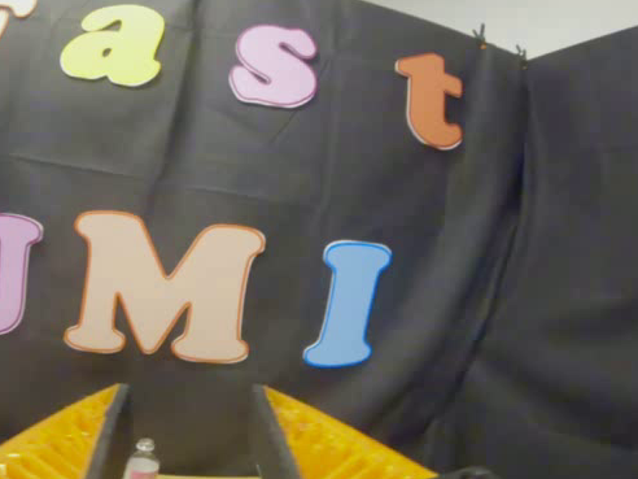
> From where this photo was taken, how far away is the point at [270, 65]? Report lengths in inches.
33.2 inches
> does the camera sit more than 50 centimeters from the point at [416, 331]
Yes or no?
Yes
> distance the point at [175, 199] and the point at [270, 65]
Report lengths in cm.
40.0 centimeters
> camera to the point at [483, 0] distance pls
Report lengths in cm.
144.3 centimeters
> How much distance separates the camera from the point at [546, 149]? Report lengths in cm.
101.5 centimeters
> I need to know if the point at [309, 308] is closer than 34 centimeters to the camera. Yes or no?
No
